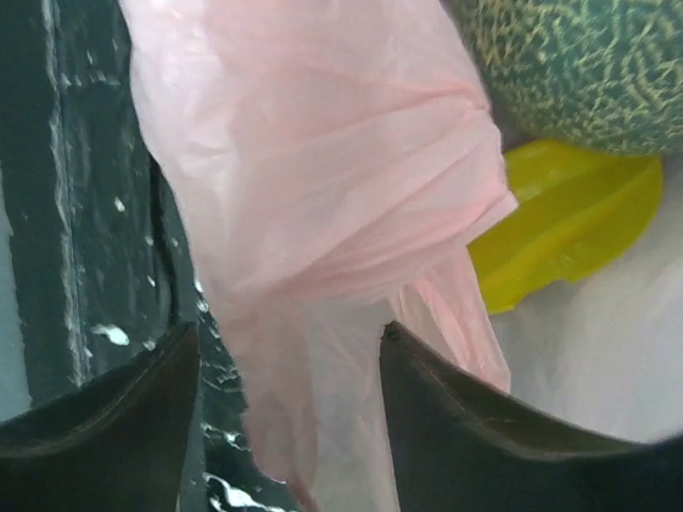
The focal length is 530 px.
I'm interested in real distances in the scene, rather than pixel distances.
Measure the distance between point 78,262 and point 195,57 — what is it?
0.826ft

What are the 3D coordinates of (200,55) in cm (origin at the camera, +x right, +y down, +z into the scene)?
(-3.8, -5.4, 14.0)

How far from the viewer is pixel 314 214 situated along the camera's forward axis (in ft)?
0.466

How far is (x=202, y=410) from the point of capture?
0.343m

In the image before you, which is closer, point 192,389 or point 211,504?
point 192,389

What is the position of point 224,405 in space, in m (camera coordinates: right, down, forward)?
(-0.077, 0.098, 0.338)

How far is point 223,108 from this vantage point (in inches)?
5.54

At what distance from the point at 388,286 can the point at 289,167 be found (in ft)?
0.139

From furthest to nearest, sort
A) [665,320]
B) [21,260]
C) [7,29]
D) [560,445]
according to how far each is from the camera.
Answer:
[21,260], [7,29], [665,320], [560,445]

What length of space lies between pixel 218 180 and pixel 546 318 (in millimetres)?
194

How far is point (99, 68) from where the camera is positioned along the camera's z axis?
308mm

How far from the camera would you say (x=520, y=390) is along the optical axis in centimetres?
28.2

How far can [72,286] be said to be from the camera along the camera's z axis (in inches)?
13.70

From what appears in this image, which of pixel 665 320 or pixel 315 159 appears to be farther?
pixel 665 320

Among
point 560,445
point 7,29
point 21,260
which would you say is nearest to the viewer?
point 560,445

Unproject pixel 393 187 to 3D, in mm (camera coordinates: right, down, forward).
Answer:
(14, -18, 144)

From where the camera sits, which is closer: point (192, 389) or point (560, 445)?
point (560, 445)

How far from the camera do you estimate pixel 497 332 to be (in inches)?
10.92

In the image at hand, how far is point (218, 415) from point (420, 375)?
0.882 ft

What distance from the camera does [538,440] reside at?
70 mm

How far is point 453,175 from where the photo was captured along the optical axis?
0.148 meters

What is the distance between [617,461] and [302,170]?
112 mm

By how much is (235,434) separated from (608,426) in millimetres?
216
